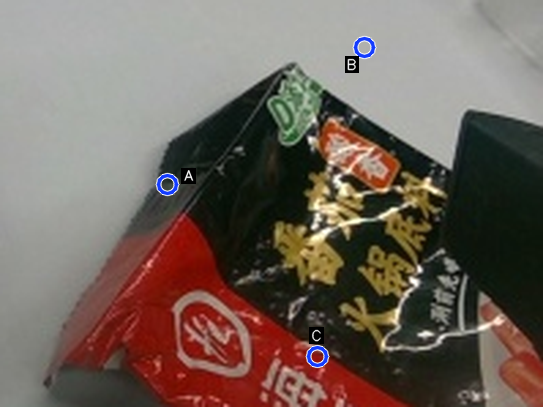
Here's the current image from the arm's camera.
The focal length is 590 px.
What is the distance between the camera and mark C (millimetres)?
about 168 mm
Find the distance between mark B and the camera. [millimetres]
about 316 mm
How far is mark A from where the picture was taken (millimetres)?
about 192 mm
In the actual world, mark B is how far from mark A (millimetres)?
about 167 mm
